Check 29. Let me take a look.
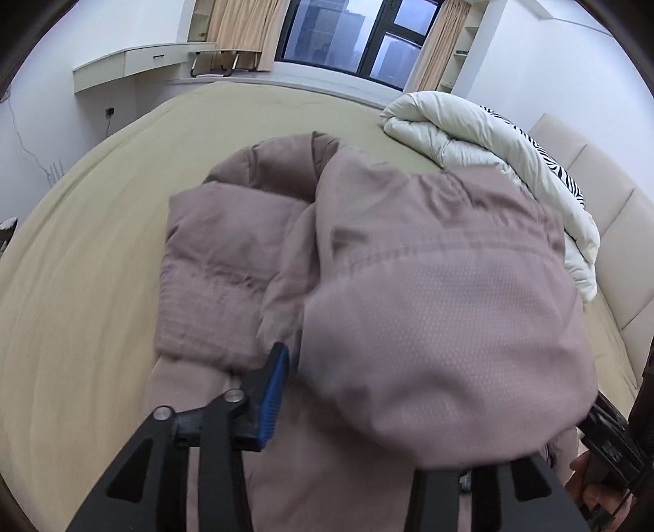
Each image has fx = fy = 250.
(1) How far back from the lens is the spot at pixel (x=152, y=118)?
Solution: The spot at pixel (x=152, y=118) sits about 16.1 inches away.
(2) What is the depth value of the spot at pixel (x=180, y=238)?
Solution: Depth: 7.0 inches.
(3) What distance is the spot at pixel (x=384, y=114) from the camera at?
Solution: Close to 30.5 inches.
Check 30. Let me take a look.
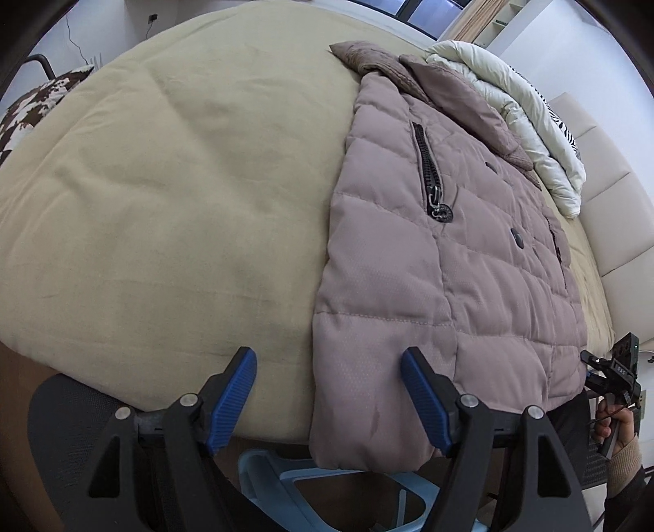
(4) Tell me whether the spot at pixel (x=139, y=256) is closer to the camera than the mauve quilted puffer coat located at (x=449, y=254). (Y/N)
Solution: Y
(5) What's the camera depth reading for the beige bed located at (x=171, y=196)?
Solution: Maybe 4.5 inches.
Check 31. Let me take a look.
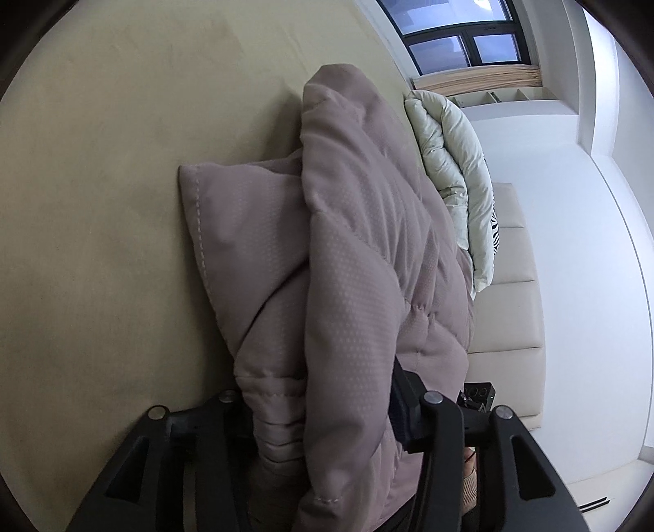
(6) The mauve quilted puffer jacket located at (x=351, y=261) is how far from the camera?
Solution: 3.3 inches.
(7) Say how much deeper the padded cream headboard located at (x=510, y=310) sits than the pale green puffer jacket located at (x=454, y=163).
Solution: The padded cream headboard located at (x=510, y=310) is farther by 15.6 inches.
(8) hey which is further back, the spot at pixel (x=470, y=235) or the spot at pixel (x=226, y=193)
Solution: The spot at pixel (x=470, y=235), by depth.
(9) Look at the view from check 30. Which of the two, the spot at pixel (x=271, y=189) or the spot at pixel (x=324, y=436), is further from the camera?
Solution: The spot at pixel (x=271, y=189), it's more distant.
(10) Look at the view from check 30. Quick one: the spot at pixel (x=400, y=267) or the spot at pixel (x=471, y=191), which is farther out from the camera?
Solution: Farther: the spot at pixel (x=471, y=191)
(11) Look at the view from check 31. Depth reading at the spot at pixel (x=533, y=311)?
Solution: Its depth is about 45.2 inches.
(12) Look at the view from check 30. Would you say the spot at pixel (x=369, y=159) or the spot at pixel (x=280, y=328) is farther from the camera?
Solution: Probably the spot at pixel (x=369, y=159).
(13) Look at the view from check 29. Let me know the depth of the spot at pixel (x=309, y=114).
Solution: 27.3 inches from the camera.
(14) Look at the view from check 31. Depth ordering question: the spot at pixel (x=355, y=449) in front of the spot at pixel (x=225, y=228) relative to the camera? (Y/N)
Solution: Y
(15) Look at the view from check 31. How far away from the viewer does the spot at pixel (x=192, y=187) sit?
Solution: Roughly 3.5 inches.
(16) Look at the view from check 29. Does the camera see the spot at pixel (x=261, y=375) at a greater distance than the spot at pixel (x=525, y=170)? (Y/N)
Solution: N
